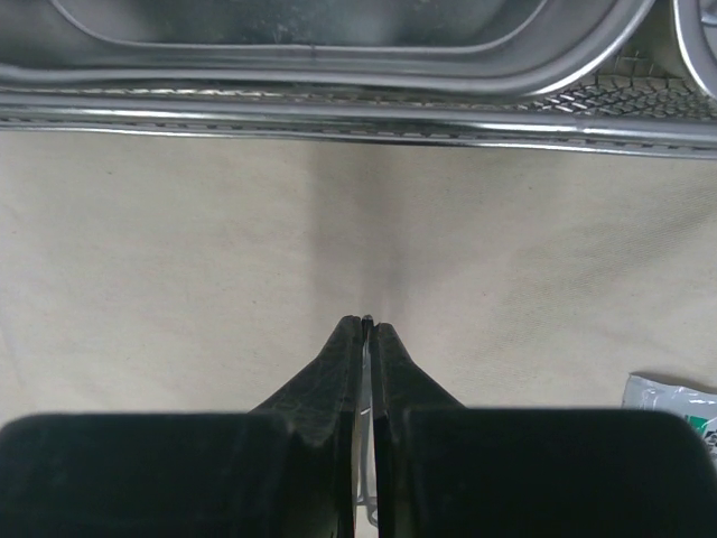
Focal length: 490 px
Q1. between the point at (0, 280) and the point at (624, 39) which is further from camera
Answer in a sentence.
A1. Between the point at (0, 280) and the point at (624, 39), the object deeper in the scene is the point at (0, 280).

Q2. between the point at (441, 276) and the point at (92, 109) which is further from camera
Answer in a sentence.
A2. Between the point at (441, 276) and the point at (92, 109), the object deeper in the scene is the point at (441, 276).

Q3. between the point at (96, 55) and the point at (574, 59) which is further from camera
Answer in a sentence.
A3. Between the point at (96, 55) and the point at (574, 59), the object deeper in the scene is the point at (96, 55).

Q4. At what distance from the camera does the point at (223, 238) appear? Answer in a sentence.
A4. The camera is separated from the point at (223, 238) by 17.2 cm.

